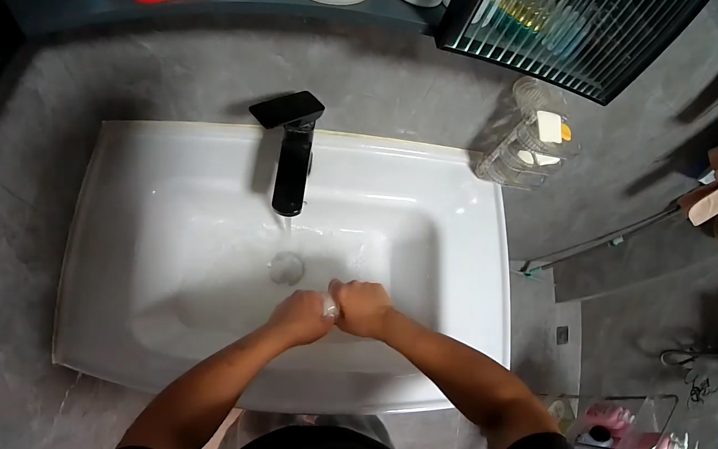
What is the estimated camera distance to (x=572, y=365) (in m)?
1.554

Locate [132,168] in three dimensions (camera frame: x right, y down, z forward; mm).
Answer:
(-414, -102, 518)

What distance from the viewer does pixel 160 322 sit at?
0.522 metres

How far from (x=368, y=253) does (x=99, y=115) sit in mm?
588

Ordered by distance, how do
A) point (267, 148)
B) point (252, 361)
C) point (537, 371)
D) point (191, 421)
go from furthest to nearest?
point (537, 371) > point (267, 148) > point (252, 361) > point (191, 421)

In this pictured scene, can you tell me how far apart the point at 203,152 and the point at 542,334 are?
1750 mm

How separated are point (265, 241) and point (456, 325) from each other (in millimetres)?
383

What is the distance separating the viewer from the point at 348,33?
372 millimetres

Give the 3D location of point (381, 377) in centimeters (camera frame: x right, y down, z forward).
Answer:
(4.0, 24.5, 50.7)

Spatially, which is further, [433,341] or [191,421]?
[433,341]

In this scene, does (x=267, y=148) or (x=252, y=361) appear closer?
(x=252, y=361)

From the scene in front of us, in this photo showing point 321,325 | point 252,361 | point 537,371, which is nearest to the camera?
point 252,361

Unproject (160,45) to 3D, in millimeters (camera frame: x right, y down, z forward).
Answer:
(-269, -250, 363)

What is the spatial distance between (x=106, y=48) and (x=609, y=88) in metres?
0.658

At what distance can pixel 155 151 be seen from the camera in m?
0.530

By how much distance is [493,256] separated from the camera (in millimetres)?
600

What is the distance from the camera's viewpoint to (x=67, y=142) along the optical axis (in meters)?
0.394

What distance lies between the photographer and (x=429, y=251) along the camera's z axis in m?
0.607

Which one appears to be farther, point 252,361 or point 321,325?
point 321,325

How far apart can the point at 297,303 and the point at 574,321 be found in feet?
5.815

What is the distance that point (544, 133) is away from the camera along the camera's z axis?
467mm

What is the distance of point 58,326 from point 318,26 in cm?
64.8

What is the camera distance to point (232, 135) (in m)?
0.562
